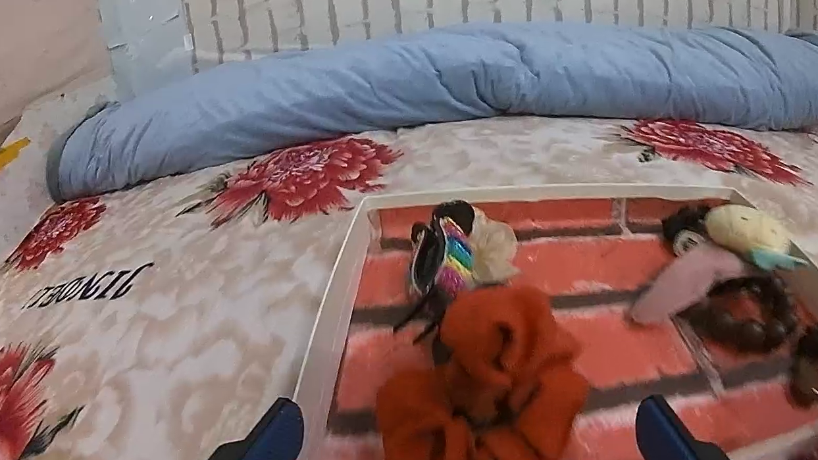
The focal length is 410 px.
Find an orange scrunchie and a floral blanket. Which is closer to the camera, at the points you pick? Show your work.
Orange scrunchie: at (509, 374), depth: about 14.8 cm
Floral blanket: at (147, 321), depth: about 24.9 cm
Comparison: 14.8 < 24.9
Closer: orange scrunchie
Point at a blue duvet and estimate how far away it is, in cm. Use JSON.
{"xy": [736, 77], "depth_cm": 54.7}
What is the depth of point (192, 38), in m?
0.74
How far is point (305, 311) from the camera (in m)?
0.25
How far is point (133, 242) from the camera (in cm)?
37.1
